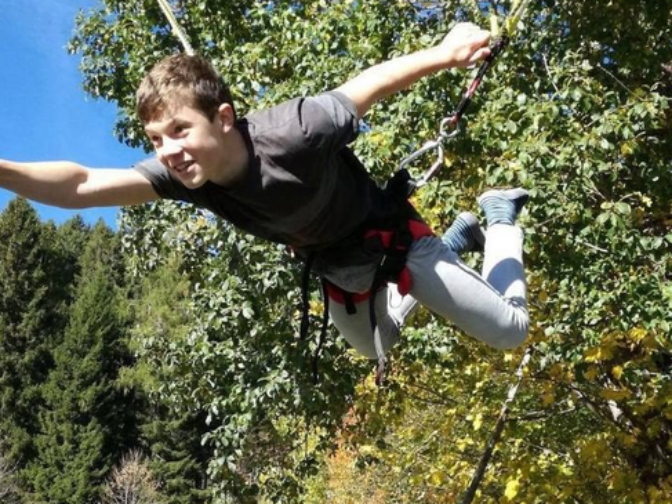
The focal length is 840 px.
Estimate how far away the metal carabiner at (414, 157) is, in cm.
298.0
